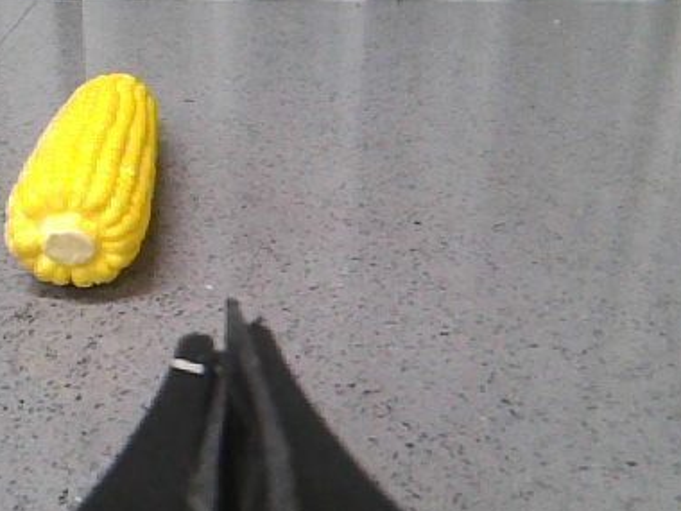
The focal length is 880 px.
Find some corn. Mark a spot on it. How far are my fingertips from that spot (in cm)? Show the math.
Where the fingertips would meet: pixel (235, 398), depth: about 11.7 cm
Corn: pixel (81, 194), depth: about 30.5 cm
Forward = object depth - fingertip depth = 30.5 - 11.7 = 18.8 cm
Right of the fingertips: about -4.8 cm
Down from the fingertips: about -1.9 cm
Distance = sqrt(forward^2 + right^2 + down^2) = sqrt(18.8^2 + (-4.8)^2 + (-1.9)^2) = 19.5 cm
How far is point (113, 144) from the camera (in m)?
0.34
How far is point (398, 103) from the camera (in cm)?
51.4
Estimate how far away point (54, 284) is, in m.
0.32
